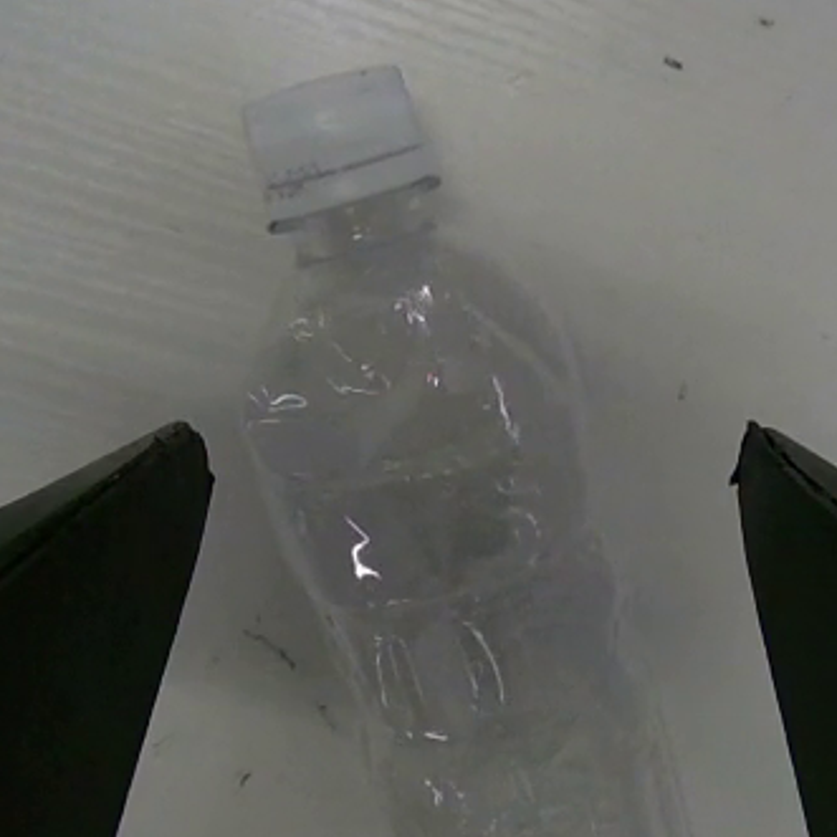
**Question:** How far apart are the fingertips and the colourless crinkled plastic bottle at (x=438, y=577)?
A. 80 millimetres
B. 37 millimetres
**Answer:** B

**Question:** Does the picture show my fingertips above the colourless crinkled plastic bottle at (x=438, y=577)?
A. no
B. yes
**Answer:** B

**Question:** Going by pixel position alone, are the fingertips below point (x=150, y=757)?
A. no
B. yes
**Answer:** A

